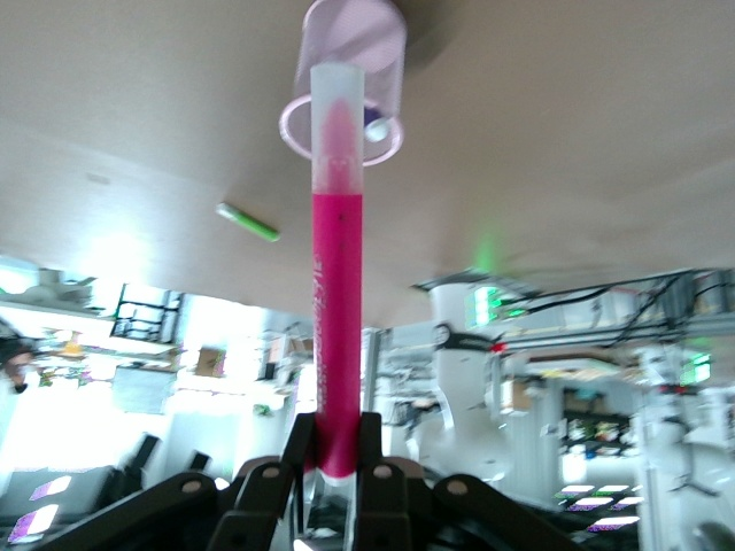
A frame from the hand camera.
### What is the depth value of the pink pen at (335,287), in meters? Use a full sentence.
The distance between the lens and the pink pen at (335,287) is 0.13 meters.

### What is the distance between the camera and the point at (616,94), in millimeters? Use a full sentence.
The range from the camera to the point at (616,94) is 394 millimeters.

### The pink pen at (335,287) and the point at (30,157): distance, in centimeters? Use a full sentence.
Taking depth into account, the pink pen at (335,287) and the point at (30,157) are 69 centimeters apart.

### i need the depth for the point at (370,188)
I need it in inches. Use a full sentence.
The z-distance from the camera to the point at (370,188) is 24 inches.

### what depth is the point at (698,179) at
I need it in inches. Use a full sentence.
The point at (698,179) appears at a camera distance of 20 inches.

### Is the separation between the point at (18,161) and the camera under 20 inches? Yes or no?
no

